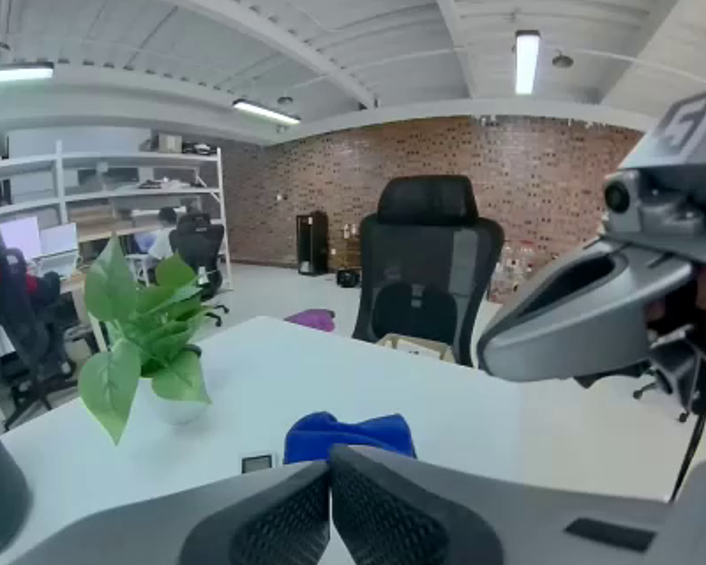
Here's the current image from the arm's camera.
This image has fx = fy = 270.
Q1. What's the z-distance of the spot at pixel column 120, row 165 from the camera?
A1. 2.25 meters

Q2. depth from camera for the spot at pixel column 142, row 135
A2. 3.08 meters

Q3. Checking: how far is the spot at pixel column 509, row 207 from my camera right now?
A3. 3.42 meters

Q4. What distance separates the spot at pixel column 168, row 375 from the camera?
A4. 0.24 meters

